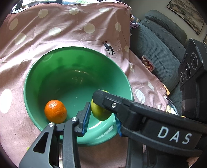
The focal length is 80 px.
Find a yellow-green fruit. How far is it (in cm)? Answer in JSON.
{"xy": [99, 115], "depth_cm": 9.9}
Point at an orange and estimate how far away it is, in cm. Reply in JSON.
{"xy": [55, 111], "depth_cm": 10.8}
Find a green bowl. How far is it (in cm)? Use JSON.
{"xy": [77, 48], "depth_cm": 17.7}
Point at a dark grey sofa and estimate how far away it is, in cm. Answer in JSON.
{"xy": [161, 51], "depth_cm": 47.5}
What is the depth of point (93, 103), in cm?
10.6
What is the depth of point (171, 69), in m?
0.438
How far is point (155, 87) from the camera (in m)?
0.466
